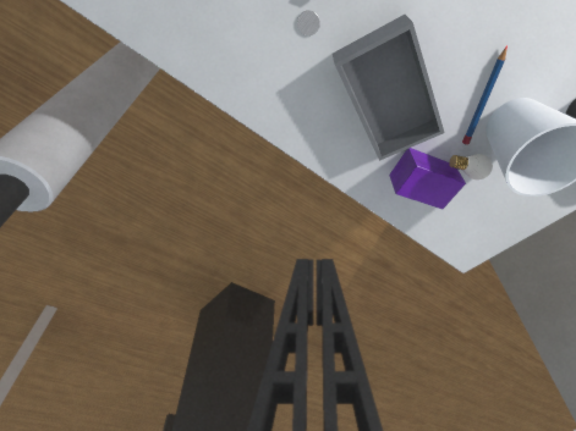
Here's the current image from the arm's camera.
Query: Give me the side offset to the tray at [390, 87], measured from the fingertips.
Result: Right: 0.085m
Query: How far must the jaws travel forward to reach the level of the pencil?
Result: 0.297m
Query: I need to center on the box at [426, 178]. Shift left or right?
Result: Right
Query: The coin: nearer than 0.1m to the end effector's fingertips? (yes/no)
Result: No
